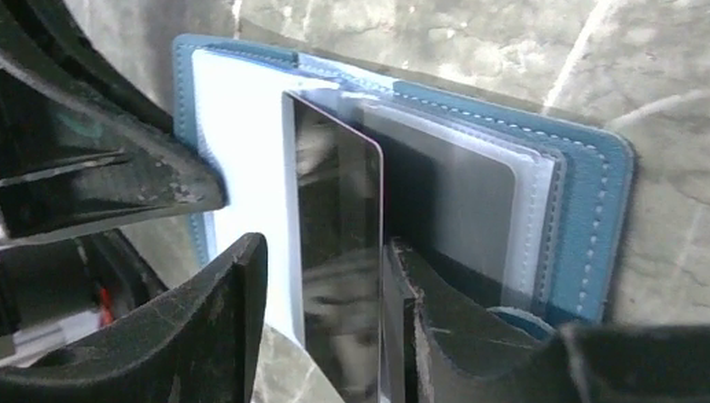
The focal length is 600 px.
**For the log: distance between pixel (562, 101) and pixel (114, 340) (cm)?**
My estimate is 8.7 cm.

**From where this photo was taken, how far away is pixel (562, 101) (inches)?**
4.4 in.

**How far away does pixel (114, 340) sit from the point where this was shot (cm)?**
The camera is 8.8 cm from pixel (114, 340).

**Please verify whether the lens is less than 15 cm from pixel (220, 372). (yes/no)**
Yes

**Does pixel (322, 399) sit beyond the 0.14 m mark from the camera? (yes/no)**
Yes

